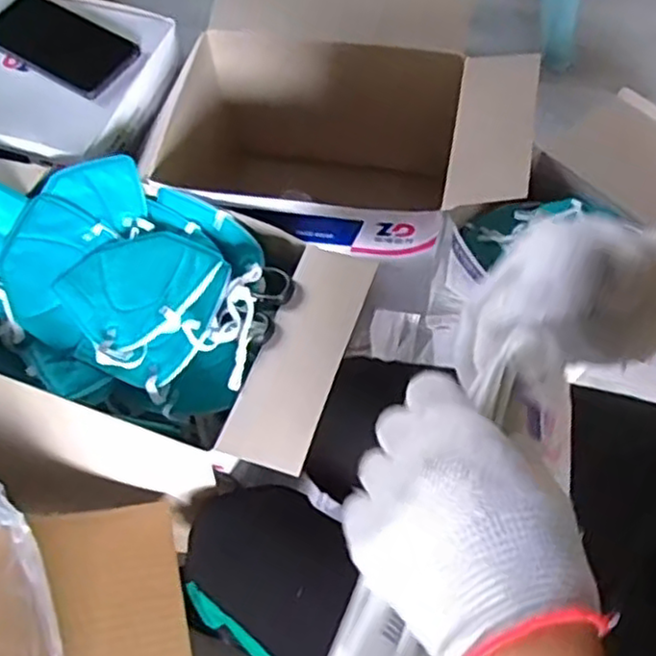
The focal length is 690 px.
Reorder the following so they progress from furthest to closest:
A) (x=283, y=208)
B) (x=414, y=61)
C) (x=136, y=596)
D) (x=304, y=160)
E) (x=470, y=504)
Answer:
(x=304, y=160), (x=414, y=61), (x=283, y=208), (x=136, y=596), (x=470, y=504)

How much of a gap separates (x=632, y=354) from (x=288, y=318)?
0.902 ft

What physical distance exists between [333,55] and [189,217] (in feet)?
0.790

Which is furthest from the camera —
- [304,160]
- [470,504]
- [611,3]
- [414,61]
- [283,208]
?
[611,3]

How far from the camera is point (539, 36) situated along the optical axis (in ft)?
4.415

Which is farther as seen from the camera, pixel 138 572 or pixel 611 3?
pixel 611 3

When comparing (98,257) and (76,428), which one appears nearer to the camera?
(76,428)

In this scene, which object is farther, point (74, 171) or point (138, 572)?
point (74, 171)

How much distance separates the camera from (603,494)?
39.9 centimetres

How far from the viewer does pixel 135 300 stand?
0.580m

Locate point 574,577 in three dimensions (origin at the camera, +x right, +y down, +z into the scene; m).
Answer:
(0.091, 0.092, 0.247)

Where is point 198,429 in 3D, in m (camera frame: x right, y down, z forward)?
(-0.114, 0.090, 0.611)

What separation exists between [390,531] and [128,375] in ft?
1.167

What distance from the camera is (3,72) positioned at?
711 mm

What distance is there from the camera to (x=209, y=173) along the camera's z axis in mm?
864

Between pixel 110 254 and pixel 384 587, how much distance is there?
43.2cm

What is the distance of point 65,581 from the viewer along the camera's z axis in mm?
494

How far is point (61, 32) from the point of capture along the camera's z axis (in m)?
0.716

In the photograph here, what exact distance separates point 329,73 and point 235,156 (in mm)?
181

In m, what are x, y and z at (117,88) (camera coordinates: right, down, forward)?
(-0.204, -0.232, 0.683)

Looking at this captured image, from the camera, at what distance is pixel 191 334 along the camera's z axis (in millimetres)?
554

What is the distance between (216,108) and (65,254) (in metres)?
0.295

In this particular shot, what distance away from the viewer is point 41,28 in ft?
2.359
